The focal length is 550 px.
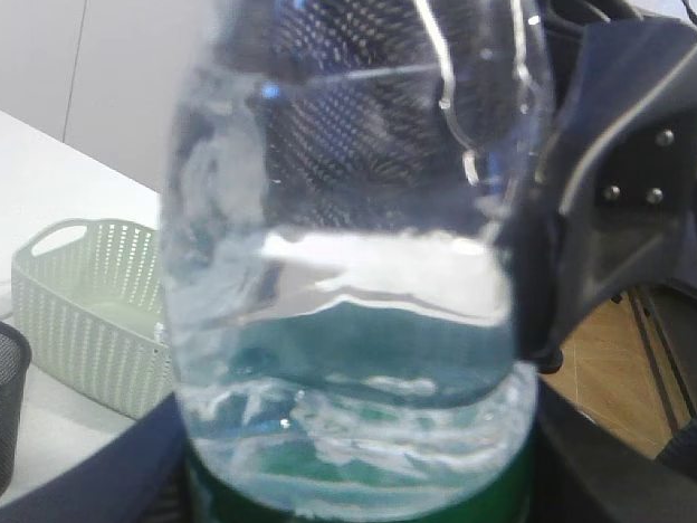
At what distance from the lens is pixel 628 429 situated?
213.4 cm

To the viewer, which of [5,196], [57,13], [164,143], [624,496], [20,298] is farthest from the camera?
[164,143]

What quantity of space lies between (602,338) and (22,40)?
274.9 centimetres

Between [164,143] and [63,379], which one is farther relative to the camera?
[164,143]

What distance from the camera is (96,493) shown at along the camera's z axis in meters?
0.069

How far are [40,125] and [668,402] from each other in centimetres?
259.6

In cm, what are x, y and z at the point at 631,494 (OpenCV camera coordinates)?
(3.4, 2.8, 6.8)

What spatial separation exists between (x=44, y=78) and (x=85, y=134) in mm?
179

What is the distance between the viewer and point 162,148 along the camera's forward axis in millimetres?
1527

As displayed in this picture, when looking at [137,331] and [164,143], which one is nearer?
[137,331]

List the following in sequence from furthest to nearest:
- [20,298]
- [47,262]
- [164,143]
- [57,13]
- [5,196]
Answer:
[164,143] > [57,13] > [5,196] > [47,262] > [20,298]

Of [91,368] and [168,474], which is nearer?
[168,474]

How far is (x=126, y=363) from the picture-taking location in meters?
0.428

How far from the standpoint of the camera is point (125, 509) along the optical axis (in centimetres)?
6.5

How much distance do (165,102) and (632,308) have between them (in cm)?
306.7

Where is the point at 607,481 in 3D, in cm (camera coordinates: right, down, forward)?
(3.3, 2.8, 7.2)

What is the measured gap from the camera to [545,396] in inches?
3.75

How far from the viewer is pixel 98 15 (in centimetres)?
112.5

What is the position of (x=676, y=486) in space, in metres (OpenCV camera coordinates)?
(0.041, 0.028, 0.070)

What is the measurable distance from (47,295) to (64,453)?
4.64 inches

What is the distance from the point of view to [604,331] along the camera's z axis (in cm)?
292.0

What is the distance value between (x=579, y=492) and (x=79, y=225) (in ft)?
1.752

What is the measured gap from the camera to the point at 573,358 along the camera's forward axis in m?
2.515
